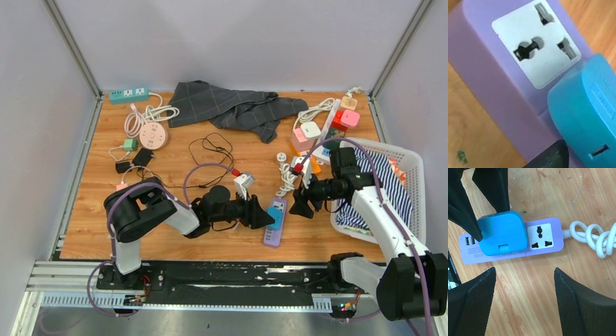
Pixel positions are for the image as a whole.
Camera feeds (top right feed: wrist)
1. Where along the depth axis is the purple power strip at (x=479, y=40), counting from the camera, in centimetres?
About 15.6 centimetres
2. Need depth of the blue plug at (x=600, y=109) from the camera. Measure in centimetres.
About 12.9 centimetres
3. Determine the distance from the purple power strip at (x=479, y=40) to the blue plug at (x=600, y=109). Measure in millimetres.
About 58 millimetres
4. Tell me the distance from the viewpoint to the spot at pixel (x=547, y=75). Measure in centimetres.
About 16.6 centimetres
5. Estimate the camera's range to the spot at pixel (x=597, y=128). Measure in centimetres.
About 12.7 centimetres
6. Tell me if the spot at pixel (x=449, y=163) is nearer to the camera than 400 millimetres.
Yes
